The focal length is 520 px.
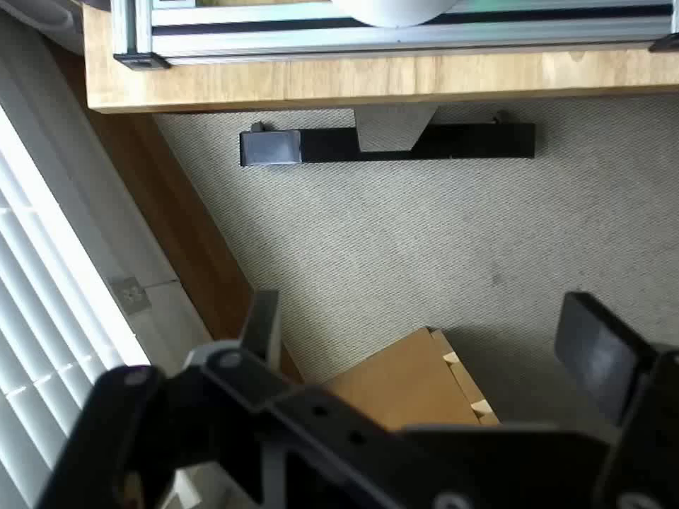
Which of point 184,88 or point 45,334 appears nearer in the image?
point 184,88

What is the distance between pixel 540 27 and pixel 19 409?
63.3 centimetres

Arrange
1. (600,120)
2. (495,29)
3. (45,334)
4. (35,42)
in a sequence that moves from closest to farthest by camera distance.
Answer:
(495,29) < (45,334) < (35,42) < (600,120)

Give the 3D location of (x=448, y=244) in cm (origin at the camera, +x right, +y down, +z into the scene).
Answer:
(25.9, -2.4, 125.4)

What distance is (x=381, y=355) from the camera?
4.215ft

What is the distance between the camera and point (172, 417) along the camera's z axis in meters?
0.108

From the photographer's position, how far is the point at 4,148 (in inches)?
28.38

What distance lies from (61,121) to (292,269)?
599mm

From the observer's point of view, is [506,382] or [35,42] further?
[506,382]

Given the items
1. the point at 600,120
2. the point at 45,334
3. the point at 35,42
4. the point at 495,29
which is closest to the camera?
the point at 495,29

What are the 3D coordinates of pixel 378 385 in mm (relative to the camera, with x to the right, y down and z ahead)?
(80, 275, 1089)

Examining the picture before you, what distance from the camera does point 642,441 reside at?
0.085 meters

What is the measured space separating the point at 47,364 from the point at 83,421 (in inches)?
23.55

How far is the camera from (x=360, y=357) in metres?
1.296

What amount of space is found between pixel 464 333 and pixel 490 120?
1.671ft

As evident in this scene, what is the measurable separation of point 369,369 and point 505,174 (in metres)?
0.557

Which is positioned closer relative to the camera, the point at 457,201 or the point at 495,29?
the point at 495,29

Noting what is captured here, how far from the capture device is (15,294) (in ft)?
2.007

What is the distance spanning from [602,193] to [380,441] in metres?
1.295

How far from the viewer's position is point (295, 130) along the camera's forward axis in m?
1.217

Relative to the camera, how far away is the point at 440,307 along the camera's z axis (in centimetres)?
127.0

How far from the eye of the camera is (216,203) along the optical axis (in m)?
1.298

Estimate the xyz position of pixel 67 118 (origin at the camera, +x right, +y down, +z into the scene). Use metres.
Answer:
(-0.530, -0.266, 0.995)
